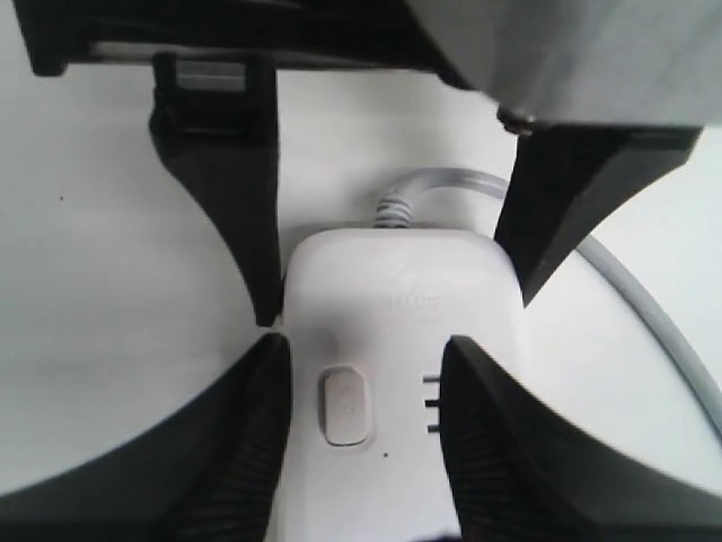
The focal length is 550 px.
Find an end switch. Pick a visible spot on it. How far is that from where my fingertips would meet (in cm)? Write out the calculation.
Where the fingertips would meet: pixel (367, 403), depth ~ 12.0 cm
End switch: pixel (344, 407), depth ~ 14.3 cm
Ahead = object depth - fingertip depth = 14.3 - 12.0 = 2.3 cm
Right of the fingertips ~ -0.5 cm
Down from the fingertips ~ 0.7 cm
Distance = sqrt(ahead**2 + right**2 + down**2) = sqrt(2.3**2 + (-0.5)**2 + 0.7**2) = 2.5 cm
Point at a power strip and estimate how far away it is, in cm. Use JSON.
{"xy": [396, 282], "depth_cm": 15.7}
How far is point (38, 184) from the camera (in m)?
0.179
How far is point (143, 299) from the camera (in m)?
0.171
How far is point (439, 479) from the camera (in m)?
0.141
